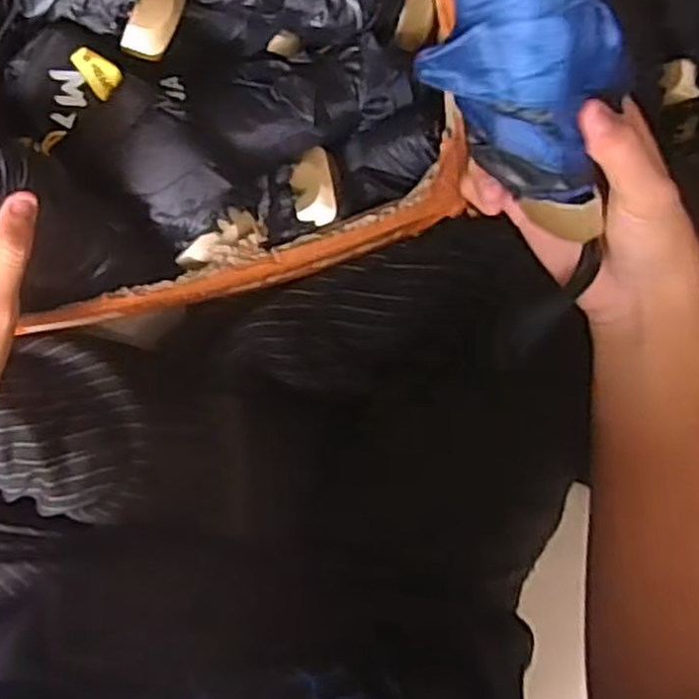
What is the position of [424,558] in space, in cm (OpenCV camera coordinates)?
(4.2, 12.7, 54.0)

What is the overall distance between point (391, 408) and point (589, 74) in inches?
11.35

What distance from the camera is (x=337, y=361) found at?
21.57 inches

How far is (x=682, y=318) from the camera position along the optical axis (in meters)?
0.390

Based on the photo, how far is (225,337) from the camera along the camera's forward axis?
53.9 cm

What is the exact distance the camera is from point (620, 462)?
41.3 centimetres

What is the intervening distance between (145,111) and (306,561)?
29.5cm

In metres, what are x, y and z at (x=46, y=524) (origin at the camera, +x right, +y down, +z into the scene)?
(-0.202, 0.115, 0.515)

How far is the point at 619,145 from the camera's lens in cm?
33.2

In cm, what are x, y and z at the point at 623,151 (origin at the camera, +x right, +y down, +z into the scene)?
(10.9, -8.3, 33.5)

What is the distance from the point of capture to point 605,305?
0.403 meters

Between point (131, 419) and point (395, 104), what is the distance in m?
0.262

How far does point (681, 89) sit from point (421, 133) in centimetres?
15.9

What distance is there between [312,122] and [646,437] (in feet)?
0.772

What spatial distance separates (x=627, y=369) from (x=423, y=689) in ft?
0.760

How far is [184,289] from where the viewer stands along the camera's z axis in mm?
437

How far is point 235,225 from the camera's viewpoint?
1.479ft

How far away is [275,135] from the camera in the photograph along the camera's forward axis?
0.452m
